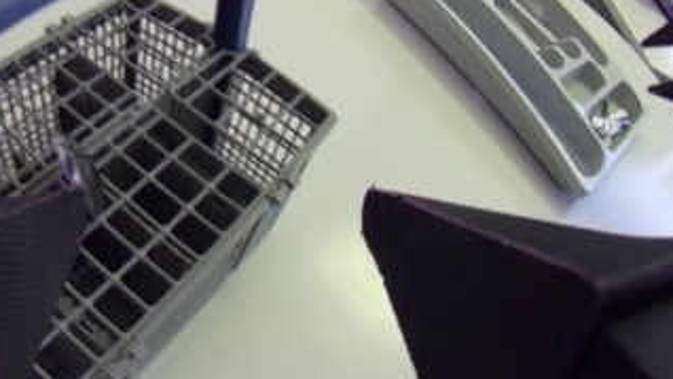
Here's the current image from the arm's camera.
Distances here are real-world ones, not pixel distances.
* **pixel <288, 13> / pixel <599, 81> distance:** 422 millimeters
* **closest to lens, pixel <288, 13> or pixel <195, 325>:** pixel <195, 325>
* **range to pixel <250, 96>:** 231 millimeters
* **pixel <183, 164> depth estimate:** 195 millimeters
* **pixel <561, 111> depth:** 499 millimeters
